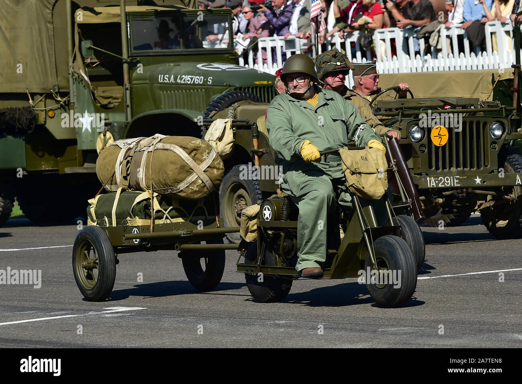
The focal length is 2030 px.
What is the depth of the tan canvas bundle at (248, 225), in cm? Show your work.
Edges: (253, 204), (249, 242)
True span: about 32.4 cm
Span in the image = sqrt((253 - 249)^2 + (242 - 204)^2) = 38 px
Depth = focal length * true span / span in the image = 2030 * 32.4 / 38 = 1730.8 cm
